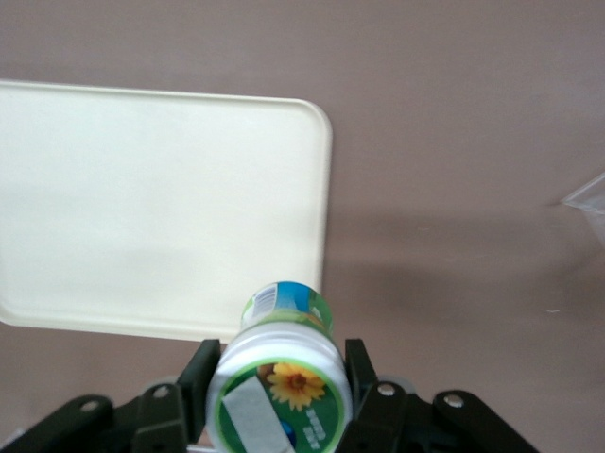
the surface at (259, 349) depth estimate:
13.0 cm.
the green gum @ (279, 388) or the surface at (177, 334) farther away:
The surface at (177, 334).
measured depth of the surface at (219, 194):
38.4 cm.
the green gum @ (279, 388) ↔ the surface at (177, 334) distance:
33.3 cm.
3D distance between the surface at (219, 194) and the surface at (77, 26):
21.2 cm.
